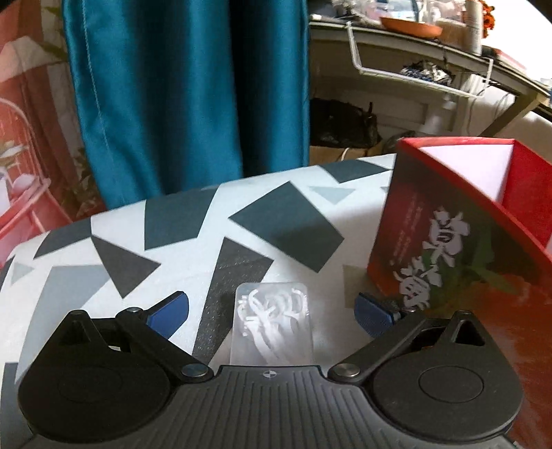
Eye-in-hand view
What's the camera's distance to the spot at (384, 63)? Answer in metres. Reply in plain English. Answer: Along the camera's viewing axis, the spot at (384, 63) is 0.466 metres out.
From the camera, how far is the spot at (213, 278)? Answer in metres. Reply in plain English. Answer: The distance from the camera to the spot at (213, 278) is 0.230 metres.
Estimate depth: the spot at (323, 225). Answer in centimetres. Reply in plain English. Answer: The spot at (323, 225) sits 28.3 centimetres from the camera.
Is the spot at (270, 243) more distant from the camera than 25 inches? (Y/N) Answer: N
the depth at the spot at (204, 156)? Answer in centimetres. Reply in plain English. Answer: From the viewpoint of this photo, the spot at (204, 156) is 34.1 centimetres away.
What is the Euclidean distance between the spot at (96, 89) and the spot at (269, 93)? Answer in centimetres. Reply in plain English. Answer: Straight-line distance, the spot at (96, 89) to the spot at (269, 93): 24.6 centimetres.
